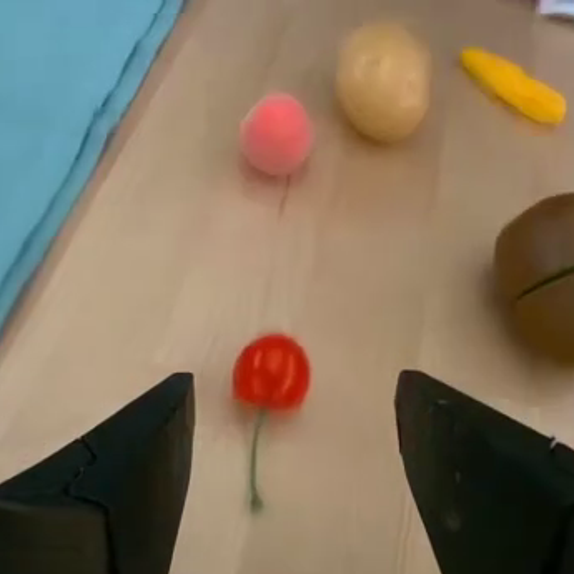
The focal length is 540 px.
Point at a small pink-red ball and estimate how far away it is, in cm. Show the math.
Pixel: (275, 127)
Endpoints: (249, 163), (305, 108)
Size in pixels = √((305 − 249)² + (163 − 108)²) = 78 px
Real size ≈ 3.2 cm
Distance = focal length × real size ÷ size in pixels = 540 × 3.2 ÷ 78 = 22.2 cm
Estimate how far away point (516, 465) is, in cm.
6.8
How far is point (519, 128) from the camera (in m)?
0.276
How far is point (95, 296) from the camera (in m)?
0.194
